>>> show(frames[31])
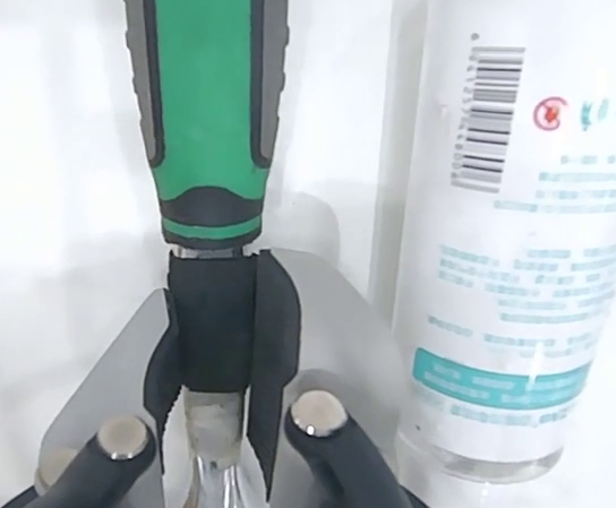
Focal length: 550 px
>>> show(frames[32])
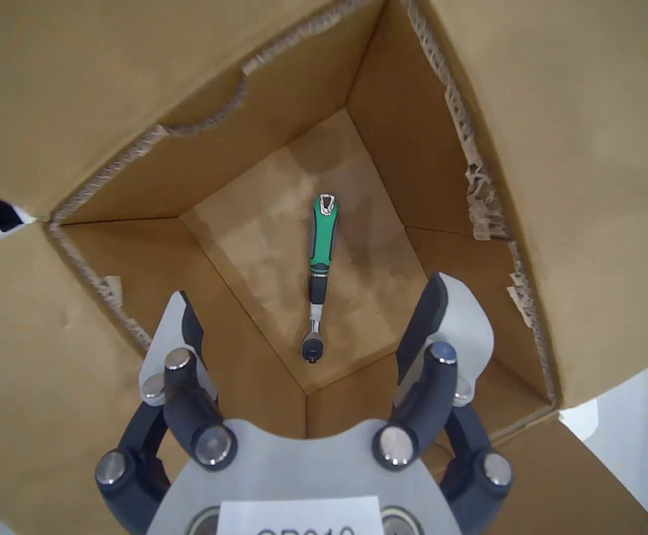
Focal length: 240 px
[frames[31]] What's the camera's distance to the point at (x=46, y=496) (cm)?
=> approx. 7.0 cm
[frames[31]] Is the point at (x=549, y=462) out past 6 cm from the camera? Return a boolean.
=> true
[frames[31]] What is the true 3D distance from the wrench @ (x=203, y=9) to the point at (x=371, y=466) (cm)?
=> approx. 7.9 cm
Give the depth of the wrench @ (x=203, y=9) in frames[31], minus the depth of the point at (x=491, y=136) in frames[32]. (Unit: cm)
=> -2.4 cm
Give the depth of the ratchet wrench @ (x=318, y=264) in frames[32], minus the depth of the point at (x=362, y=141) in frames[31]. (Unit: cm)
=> 15.2 cm
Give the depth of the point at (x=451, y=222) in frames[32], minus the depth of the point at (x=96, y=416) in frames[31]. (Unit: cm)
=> 10.0 cm
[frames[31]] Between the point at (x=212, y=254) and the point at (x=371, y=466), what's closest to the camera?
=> the point at (x=371, y=466)
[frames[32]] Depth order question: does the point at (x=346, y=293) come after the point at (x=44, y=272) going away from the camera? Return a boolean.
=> true
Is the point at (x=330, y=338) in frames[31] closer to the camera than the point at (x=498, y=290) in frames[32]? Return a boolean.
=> true
